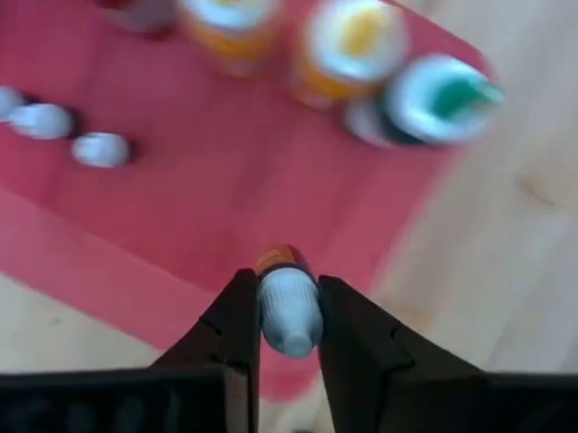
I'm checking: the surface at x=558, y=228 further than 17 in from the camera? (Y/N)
N.
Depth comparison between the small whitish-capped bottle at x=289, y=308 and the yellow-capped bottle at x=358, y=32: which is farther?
The yellow-capped bottle.
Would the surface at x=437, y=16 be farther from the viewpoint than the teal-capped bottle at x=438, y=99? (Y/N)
Y.
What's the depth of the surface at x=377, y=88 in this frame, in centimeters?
16.6 cm.
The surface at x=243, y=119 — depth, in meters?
0.232 m.
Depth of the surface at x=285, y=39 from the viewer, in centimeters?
22.4 cm.
